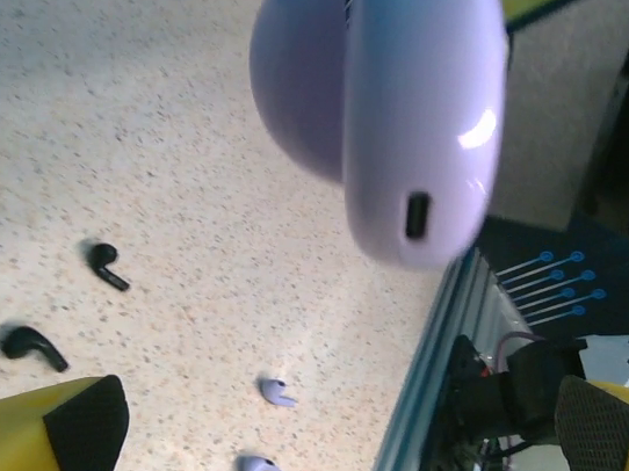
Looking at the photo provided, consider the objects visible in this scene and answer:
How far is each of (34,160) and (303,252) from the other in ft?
0.71

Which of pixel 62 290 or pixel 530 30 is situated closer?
pixel 530 30

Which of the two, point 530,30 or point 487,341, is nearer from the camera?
point 530,30

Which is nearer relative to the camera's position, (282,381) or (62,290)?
(62,290)

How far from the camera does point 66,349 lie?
0.24m

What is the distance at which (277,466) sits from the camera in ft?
0.96

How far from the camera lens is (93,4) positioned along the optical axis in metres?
0.35

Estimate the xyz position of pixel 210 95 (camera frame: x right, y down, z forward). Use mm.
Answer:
(-92, -124, 405)

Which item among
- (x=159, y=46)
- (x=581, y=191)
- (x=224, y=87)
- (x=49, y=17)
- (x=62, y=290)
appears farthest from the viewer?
(x=224, y=87)

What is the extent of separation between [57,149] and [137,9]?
0.550 ft

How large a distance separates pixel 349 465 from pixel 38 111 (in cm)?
33.0

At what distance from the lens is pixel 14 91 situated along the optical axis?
279 mm

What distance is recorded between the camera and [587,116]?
0.09 metres

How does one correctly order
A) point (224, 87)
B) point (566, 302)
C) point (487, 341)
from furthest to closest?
point (566, 302), point (487, 341), point (224, 87)

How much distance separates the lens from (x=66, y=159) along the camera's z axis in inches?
11.22

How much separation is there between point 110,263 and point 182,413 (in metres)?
0.10

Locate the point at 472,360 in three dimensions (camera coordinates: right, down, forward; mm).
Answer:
(194, 153, 543)

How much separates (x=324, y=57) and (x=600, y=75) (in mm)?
58

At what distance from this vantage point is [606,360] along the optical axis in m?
0.38

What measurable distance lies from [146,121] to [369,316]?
10.42 inches

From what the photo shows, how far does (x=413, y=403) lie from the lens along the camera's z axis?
439 mm

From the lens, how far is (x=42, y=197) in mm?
265

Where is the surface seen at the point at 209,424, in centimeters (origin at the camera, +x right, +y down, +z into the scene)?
(-6.5, 11.7, 28.2)
